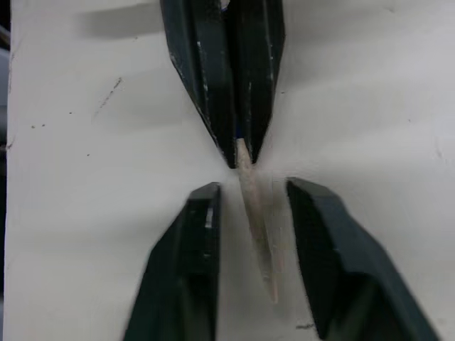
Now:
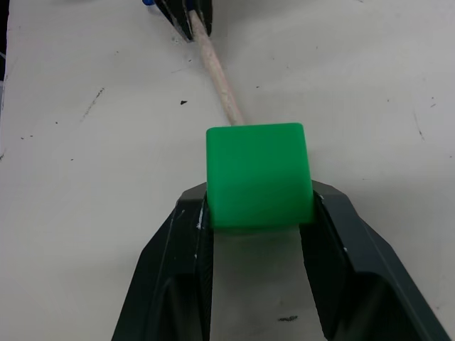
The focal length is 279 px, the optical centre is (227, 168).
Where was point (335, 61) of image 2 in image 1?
[337, 76]
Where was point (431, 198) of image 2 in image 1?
[410, 210]
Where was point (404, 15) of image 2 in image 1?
[402, 35]
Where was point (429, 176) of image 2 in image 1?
[410, 191]
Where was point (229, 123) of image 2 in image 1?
hidden
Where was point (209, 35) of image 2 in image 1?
moved
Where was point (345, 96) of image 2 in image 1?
[343, 111]
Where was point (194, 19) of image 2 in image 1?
moved
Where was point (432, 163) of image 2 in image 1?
[414, 179]
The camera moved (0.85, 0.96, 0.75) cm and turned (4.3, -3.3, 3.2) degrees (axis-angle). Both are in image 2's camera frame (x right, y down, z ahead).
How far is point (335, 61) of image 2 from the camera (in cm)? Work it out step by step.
Same point in image 1: (337, 76)
Lens distortion: small
With the camera's turn undone = (337, 76) rotated by (-4.3, 3.3, -3.2) degrees = (348, 90)
Disparity in y = 90 - 61 = 29 px
Pixels from centre = 90 - 168 = -78 px
Depth = (focal length · move down - pixels from centre · move ahead) / disparity = (279 · 0.96 - (-78) · 0.75) / 29 = (267.84 - (-58.5)) / 29 = 326.34 / 29 = 11.3 cm
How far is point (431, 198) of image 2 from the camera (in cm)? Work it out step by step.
Same point in image 1: (410, 210)
Lens distortion: small
With the camera's turn undone = (410, 210) rotated by (-4.3, 3.3, -3.2) degrees = (439, 223)
Disparity in y = 223 - 198 = 25 px
Pixels from centre = 223 - 168 = 55 px
Depth = (focal length · move down - pixels from centre · move ahead) / disparity = (279 · 0.96 - 55 · 0.75) / 25 = (267.84 - 41.25) / 25 = 226.59 / 25 = 9.1 cm
